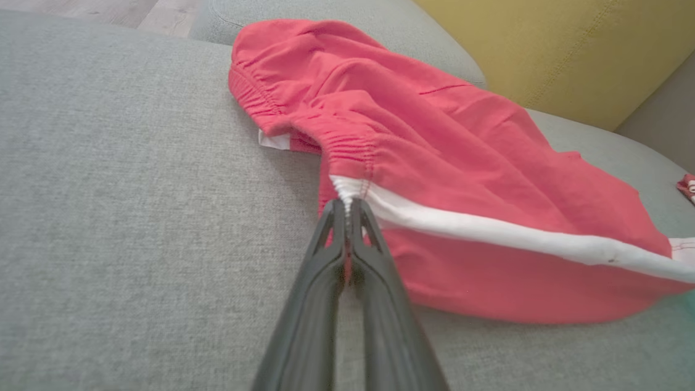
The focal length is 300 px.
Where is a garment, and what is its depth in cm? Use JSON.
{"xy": [444, 181], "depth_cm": 14.0}
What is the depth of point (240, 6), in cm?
45.1
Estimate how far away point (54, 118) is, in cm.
15.5
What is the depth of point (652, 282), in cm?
17.1
